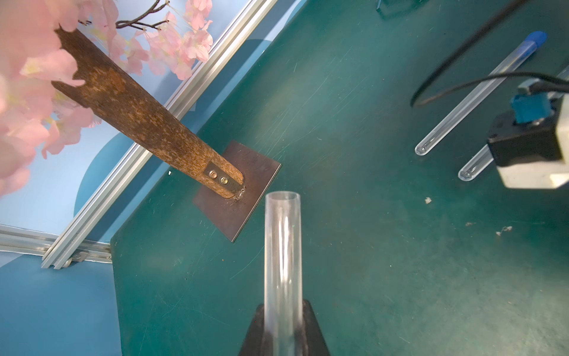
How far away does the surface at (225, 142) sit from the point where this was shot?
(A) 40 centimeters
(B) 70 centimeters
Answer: (A) 40 centimeters
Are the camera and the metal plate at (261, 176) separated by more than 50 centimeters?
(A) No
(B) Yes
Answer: (A) No
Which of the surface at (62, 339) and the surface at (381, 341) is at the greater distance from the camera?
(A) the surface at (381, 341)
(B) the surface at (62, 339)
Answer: (B) the surface at (62, 339)
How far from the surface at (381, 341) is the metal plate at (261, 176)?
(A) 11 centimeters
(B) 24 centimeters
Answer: (B) 24 centimeters
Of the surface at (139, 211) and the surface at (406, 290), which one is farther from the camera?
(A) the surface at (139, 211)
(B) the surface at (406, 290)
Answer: (A) the surface at (139, 211)
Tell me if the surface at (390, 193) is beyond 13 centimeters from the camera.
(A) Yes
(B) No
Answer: (A) Yes
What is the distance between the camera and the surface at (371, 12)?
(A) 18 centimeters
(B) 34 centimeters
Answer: (B) 34 centimeters
